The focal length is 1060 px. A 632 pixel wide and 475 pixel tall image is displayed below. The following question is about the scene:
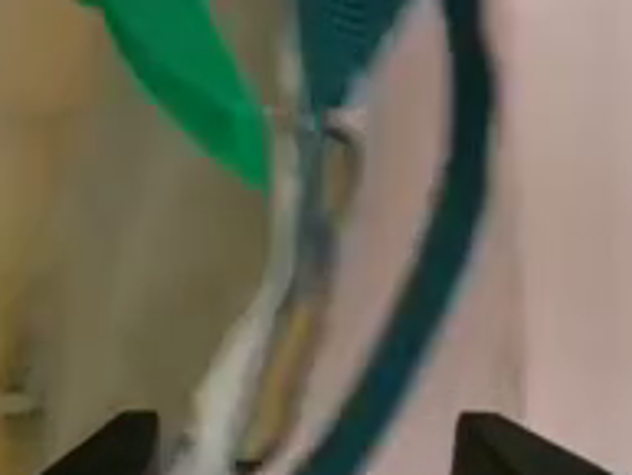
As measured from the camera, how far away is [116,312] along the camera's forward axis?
315 mm

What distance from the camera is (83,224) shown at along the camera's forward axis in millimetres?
318

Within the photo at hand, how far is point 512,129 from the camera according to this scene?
0.306 metres

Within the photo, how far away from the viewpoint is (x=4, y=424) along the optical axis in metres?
0.328

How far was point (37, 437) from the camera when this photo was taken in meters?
0.327

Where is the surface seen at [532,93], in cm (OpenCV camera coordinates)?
(5.9, -4.0, 30.5)

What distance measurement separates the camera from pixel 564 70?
0.997ft

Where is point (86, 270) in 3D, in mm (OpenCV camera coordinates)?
(-70, 10, 318)

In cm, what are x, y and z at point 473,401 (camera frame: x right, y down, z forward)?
(4.4, 4.7, 30.9)

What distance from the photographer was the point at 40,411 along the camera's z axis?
32.6 cm

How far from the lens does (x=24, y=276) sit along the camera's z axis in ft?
1.071

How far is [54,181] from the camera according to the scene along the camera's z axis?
0.324 metres
